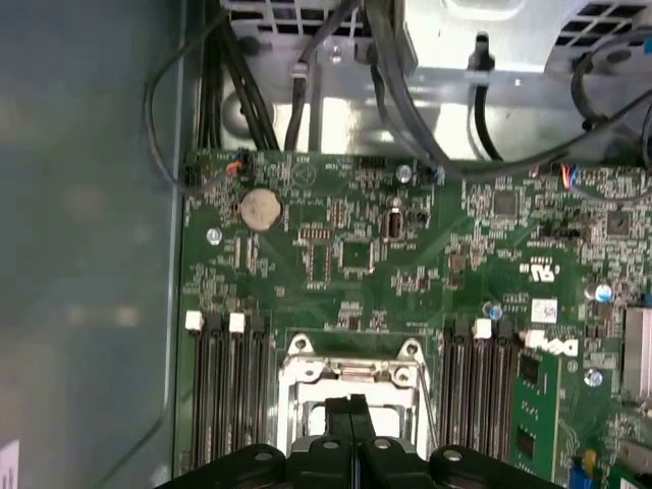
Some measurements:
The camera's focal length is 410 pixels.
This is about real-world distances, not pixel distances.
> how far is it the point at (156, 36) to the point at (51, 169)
3.6 in
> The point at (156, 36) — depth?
6.7 in
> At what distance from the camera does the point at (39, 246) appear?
4.2 in
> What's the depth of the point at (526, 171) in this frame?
8.0 in
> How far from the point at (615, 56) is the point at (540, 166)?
3.0 in
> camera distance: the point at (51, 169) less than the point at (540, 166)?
yes
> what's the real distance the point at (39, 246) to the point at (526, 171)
8.1 in
